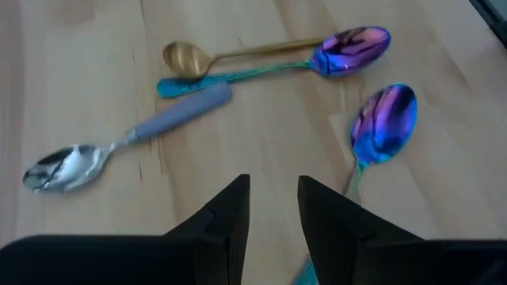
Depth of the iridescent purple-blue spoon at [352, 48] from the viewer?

21 cm

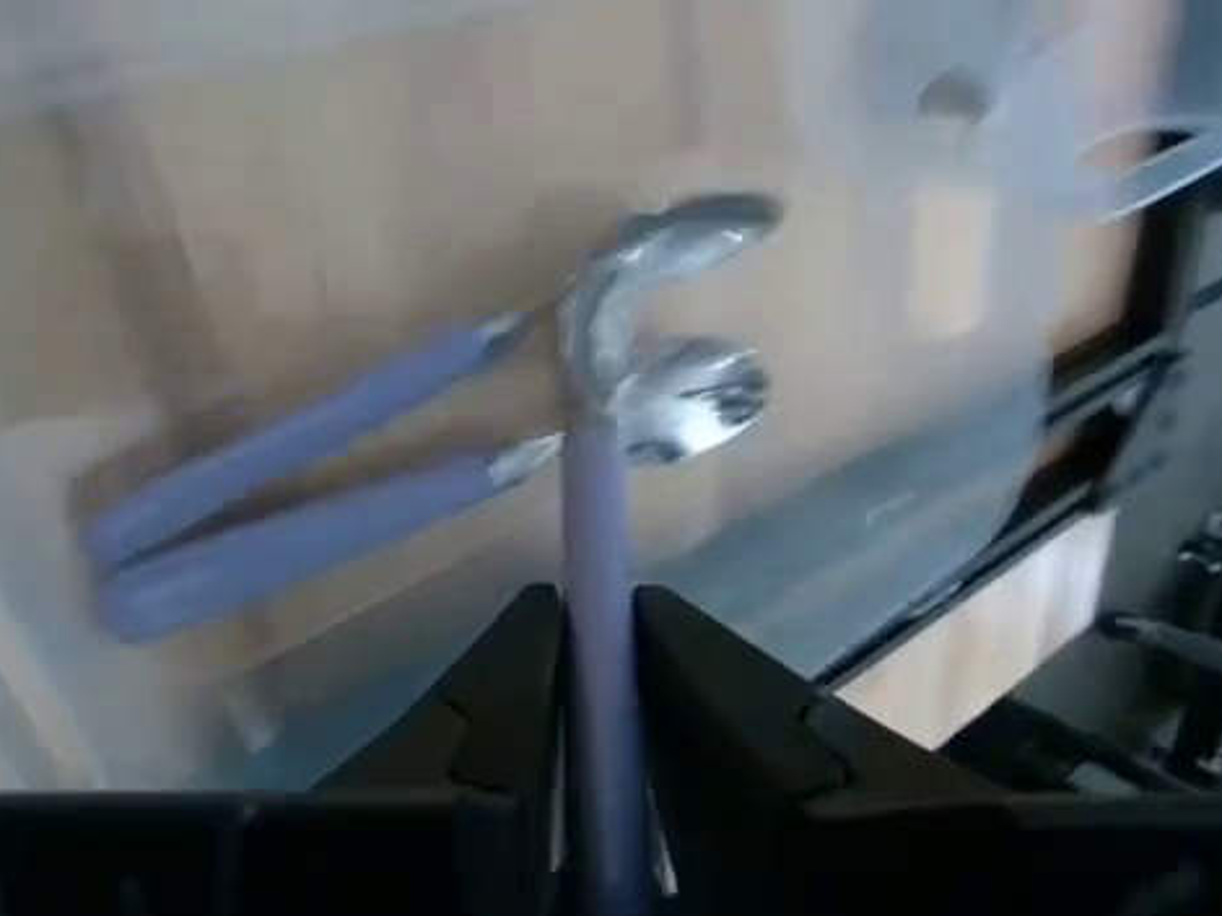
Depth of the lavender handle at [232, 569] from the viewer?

17 cm

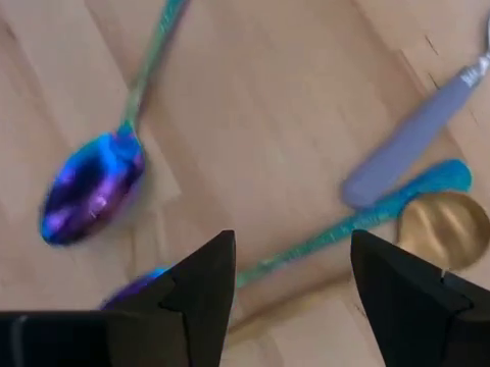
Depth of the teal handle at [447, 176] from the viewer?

17 cm

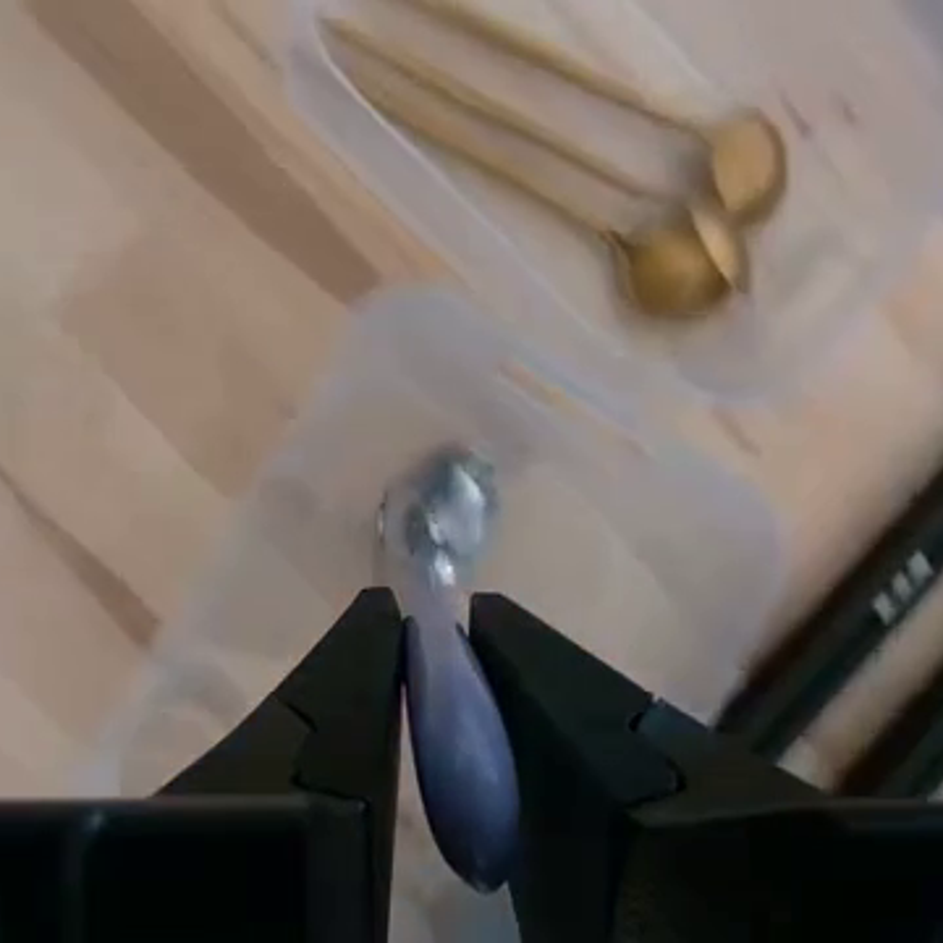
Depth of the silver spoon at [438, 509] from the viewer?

29 cm

